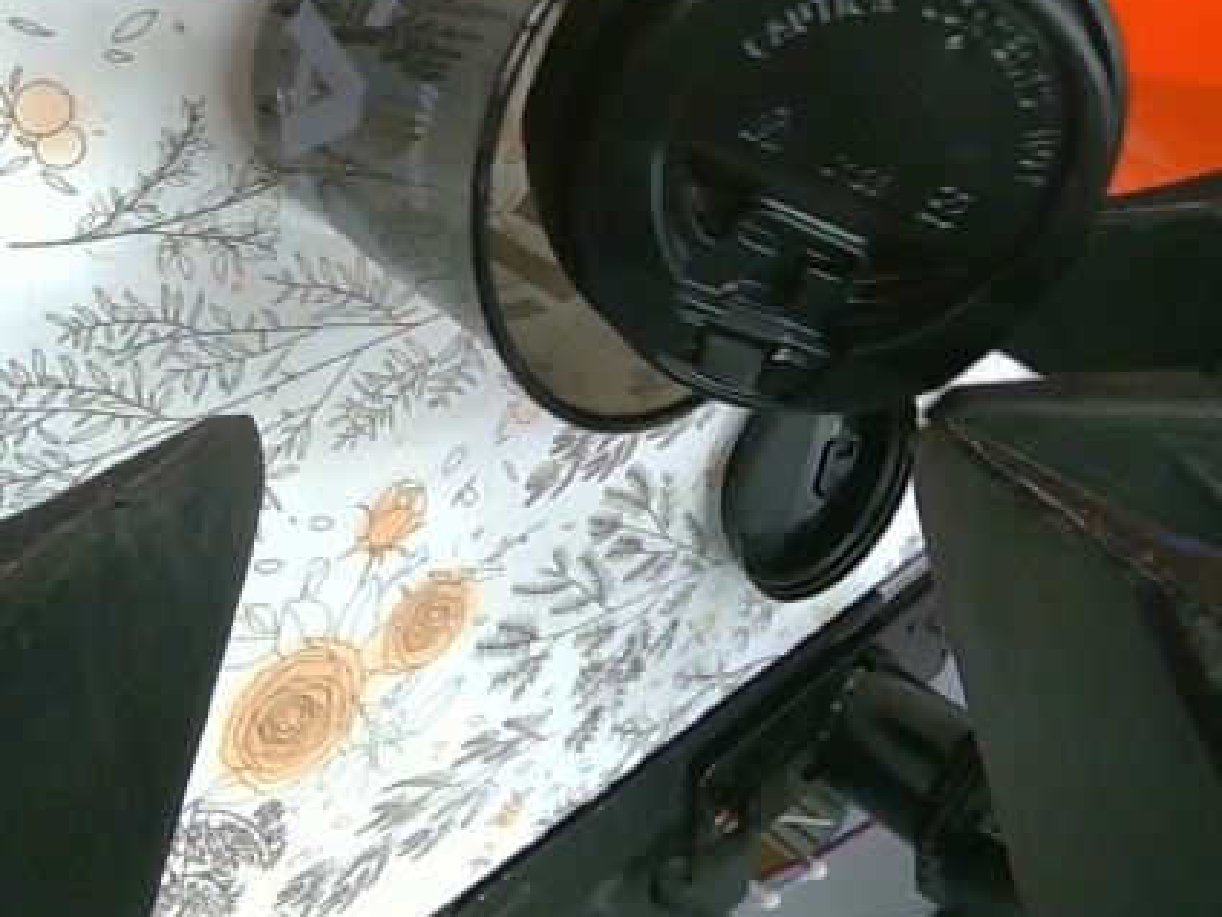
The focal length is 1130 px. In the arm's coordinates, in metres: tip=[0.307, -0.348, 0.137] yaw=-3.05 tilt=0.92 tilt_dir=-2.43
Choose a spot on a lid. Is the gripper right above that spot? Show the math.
Lid: pixel (825, 113)
Going straight down, the gripper lands at: (169, 247)
Gap right in the image: about 0.037 m
Gap up in the image: about 0.040 m
Image right, in the arm's axes = (cos(yaw), sin(yaw)) = (cos(-3.05), sin(-3.05)) = (-0.996, -0.091)
Image up, in the arm's axes = (-sin(yaw), cos(yaw)) = (0.091, -0.996)
Move = gap right * image right + gap up * image up = 0.037 * (-0.996, -0.091) + 0.040 * (0.091, -0.996) = (-0.033, -0.043) m
Target = tip + move = (0.307, -0.348) + (-0.033, -0.043) = (0.274, -0.391) m
Distance to move = sqrt((-0.033)^2 + (-0.043)^2) = 0.054 m
Lined up (within 0.02 m)? 0.054 >= 0.02, so no
